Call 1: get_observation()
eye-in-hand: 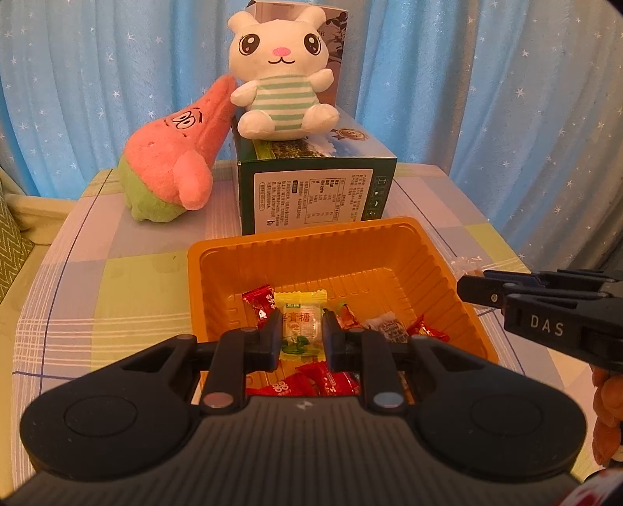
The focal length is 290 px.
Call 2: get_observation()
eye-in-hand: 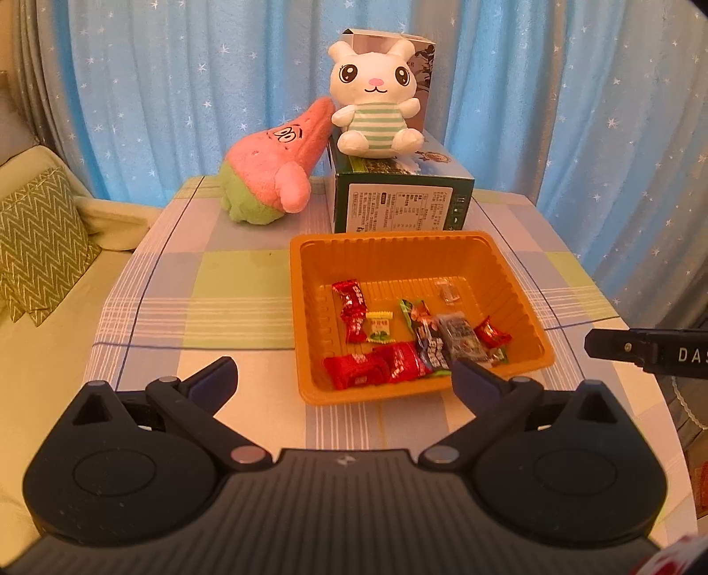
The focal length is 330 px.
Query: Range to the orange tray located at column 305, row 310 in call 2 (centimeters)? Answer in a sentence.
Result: The orange tray located at column 305, row 310 in call 2 has a depth from the camera of 32.6 centimeters.
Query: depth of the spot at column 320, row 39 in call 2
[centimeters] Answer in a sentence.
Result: The spot at column 320, row 39 in call 2 has a depth from the camera of 58.7 centimeters.
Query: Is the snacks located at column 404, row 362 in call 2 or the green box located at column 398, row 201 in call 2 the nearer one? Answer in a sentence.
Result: Of the green box located at column 398, row 201 in call 2 and the snacks located at column 404, row 362 in call 2, the one nearer the lens is the snacks.
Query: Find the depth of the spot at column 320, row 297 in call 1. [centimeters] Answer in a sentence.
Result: The spot at column 320, row 297 in call 1 appears at a camera distance of 15.9 centimeters.
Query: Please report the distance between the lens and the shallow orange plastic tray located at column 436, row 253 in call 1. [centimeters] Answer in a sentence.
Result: Seen from the camera, the shallow orange plastic tray located at column 436, row 253 in call 1 lies at a depth of 31.1 centimeters.
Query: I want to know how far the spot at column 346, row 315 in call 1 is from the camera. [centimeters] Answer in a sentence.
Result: From the look of it, the spot at column 346, row 315 in call 1 is 29.7 centimeters from the camera.
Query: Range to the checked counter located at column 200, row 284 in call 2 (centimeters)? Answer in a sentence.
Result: Along the camera's viewing axis, the checked counter located at column 200, row 284 in call 2 is 42.1 centimeters out.
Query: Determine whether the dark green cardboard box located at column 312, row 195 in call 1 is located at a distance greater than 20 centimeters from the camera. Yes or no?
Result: Yes.
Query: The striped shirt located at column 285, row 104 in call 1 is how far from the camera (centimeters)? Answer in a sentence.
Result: In camera coordinates, the striped shirt located at column 285, row 104 in call 1 has a depth of 29.7 centimeters.
